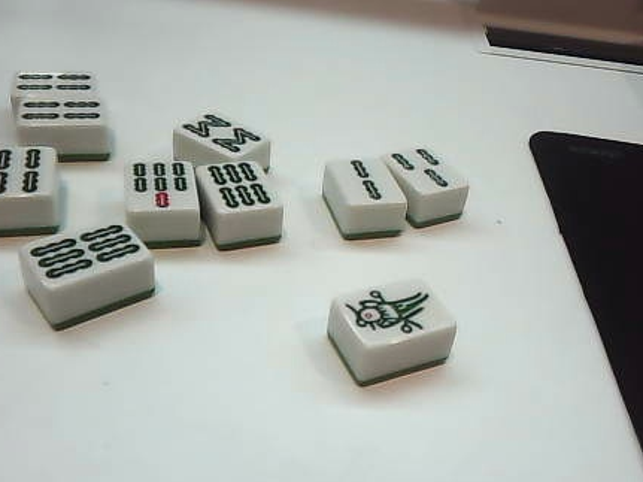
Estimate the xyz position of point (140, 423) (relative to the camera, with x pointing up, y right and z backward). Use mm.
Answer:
(-66, -65, -245)

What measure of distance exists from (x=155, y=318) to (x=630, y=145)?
0.349 m

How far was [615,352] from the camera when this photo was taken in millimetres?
296

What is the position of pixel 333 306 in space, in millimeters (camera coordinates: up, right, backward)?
(-27, 5, -278)

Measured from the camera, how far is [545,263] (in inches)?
13.68

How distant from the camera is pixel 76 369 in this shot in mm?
262

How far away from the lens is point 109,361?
26.7 centimetres

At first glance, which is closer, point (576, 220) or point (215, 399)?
point (215, 399)

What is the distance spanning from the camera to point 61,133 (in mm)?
373

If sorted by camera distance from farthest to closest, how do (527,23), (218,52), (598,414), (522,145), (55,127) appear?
(527,23)
(218,52)
(522,145)
(55,127)
(598,414)

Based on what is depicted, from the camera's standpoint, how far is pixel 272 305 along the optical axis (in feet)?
0.989

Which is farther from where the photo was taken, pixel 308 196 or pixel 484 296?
pixel 308 196

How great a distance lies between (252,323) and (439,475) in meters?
0.101

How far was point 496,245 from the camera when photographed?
0.357 metres

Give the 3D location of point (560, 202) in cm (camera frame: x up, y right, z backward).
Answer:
(2.3, 14.1, -39.5)

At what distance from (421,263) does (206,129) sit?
143mm

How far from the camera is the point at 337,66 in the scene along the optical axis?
1.736ft

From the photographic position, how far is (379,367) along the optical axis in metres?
0.265

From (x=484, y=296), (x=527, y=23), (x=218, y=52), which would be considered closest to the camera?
(x=484, y=296)

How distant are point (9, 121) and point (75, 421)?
0.233m

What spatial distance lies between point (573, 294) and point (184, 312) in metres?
0.187

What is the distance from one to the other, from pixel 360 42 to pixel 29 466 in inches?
17.48
